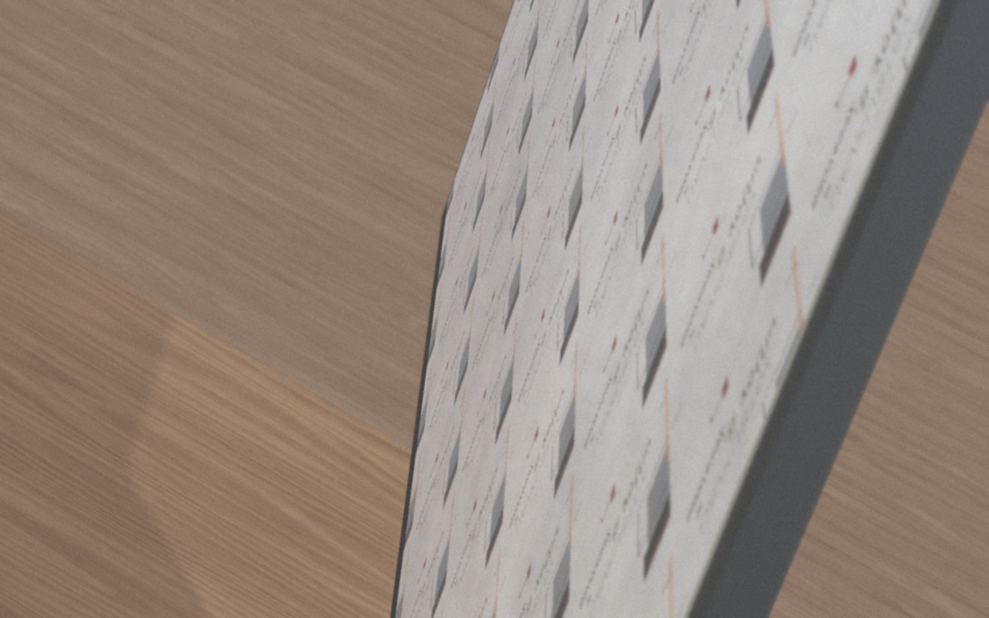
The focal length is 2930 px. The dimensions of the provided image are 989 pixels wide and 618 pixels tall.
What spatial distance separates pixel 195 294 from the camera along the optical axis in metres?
2.72

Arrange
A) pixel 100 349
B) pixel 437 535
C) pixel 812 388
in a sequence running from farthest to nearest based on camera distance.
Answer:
1. pixel 100 349
2. pixel 437 535
3. pixel 812 388

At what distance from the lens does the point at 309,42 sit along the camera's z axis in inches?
129.82

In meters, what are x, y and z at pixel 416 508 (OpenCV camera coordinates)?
(-0.021, 0.054, 0.795)

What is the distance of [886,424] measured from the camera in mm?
2918

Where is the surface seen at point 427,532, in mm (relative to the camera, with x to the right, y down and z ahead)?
(-17, 57, 750)

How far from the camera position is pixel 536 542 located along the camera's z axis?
1.813 ft

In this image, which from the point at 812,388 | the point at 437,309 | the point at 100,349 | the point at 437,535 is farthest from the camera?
the point at 100,349

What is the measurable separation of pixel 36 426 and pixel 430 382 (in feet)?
0.64

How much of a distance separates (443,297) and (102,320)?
216 mm

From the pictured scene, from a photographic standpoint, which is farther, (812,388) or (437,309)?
(437,309)

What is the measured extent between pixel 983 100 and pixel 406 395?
2338mm

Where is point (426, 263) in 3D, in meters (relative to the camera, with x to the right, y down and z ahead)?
(-0.067, -0.045, 2.918)

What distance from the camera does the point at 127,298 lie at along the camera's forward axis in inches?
43.02

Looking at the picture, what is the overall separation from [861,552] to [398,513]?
1.71 meters

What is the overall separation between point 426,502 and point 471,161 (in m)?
0.20

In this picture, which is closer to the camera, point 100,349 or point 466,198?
point 466,198

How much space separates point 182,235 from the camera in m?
2.81

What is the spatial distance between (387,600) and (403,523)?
0.15m

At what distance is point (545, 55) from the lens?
2.642 feet

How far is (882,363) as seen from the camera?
303.3 cm

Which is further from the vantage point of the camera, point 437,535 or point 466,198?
point 466,198

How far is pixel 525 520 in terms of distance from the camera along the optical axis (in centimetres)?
57.7
